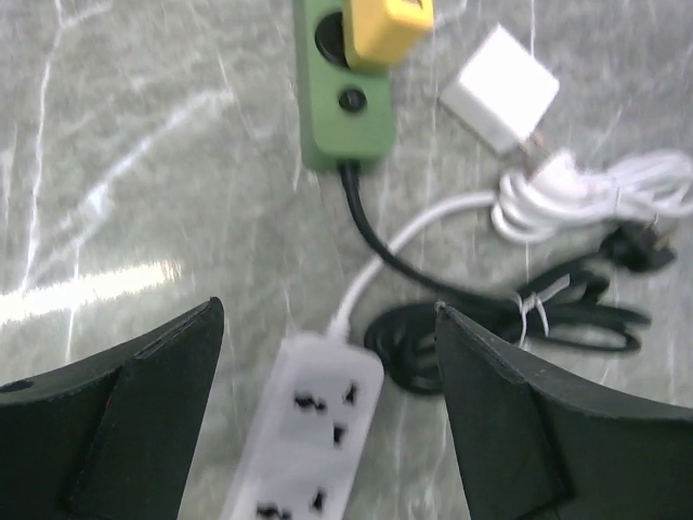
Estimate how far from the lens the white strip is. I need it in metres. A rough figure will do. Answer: 0.20 meters.
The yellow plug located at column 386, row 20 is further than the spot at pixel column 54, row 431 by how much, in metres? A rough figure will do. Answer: 0.12 meters.
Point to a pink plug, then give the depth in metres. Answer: No pink plug in this image.
